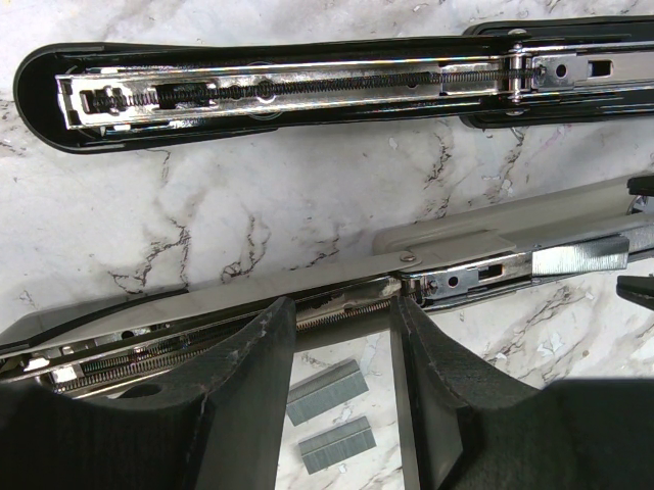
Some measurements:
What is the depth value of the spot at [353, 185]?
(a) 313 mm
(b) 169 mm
b
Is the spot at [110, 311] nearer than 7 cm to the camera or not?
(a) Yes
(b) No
b
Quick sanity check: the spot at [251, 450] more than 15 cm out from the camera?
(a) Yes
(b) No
b
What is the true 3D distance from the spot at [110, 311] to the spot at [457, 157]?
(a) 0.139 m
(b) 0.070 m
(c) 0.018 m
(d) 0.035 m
a
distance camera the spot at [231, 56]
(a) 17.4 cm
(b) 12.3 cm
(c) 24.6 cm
b
